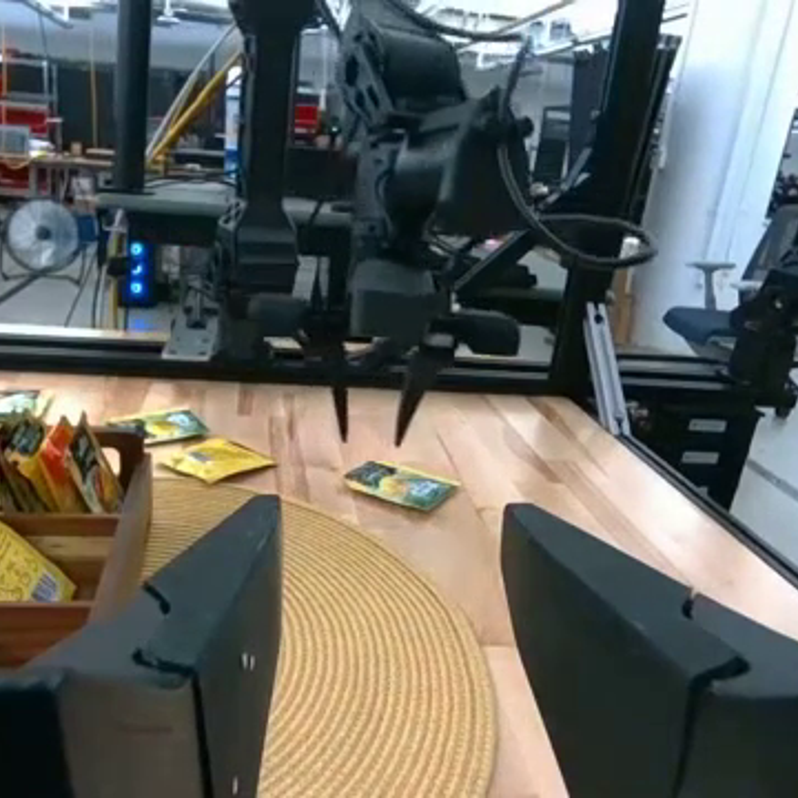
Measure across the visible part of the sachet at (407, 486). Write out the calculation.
Physical span ~ 7.6 cm
Opposite edges: (350, 470), (446, 498)
Apparent span = sqrt((446 - 350)**2 + (498 - 470)**2) = 100 px
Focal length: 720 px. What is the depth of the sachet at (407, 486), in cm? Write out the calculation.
Depth = focal length * physical span / apparent span = 720 * 7.6 / 100 = 54.7 cm
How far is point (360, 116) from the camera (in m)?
0.453
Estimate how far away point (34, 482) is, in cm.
37.9
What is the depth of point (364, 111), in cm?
45.0
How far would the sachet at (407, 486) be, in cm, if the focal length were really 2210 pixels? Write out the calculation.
Depth = focal length * physical span / apparent span = 2210 * 7.6 / 100 = 168.0 cm
